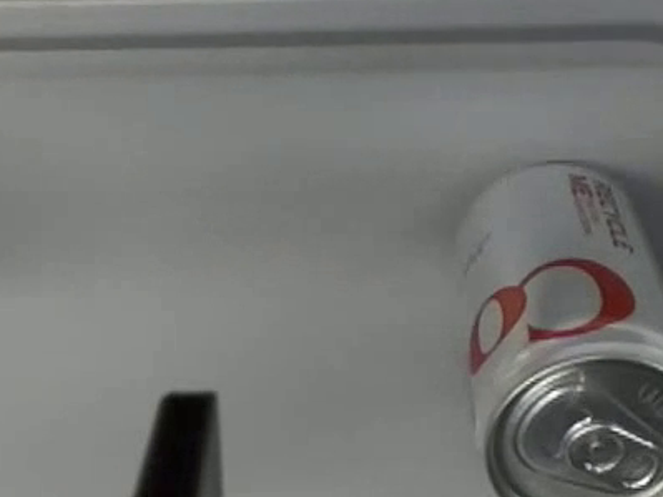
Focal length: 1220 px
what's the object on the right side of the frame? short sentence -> It's a silver-white drink can with red markings, lying on its side.
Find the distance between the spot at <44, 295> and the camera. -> 39.6 centimetres.
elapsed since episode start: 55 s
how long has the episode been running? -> 55 seconds
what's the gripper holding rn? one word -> Nothing
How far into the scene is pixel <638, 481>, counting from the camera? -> 29.8 centimetres.
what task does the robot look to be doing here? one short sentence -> It looks like it's either reaching for a drink can or has just put it down.
